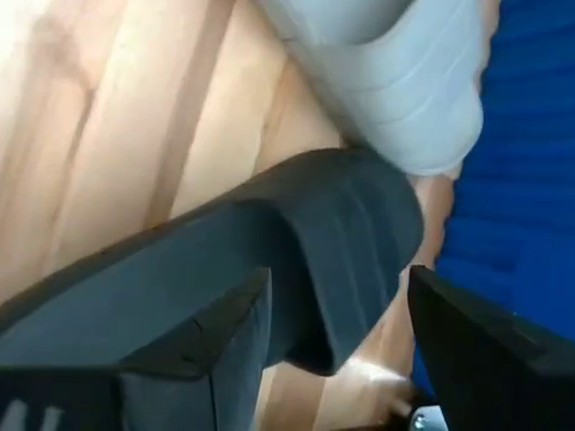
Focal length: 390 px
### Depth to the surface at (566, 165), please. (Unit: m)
0.245 metres

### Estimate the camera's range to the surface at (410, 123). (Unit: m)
0.216 metres

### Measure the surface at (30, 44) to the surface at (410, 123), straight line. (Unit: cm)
17.9 centimetres

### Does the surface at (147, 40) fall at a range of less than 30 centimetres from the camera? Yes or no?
Yes

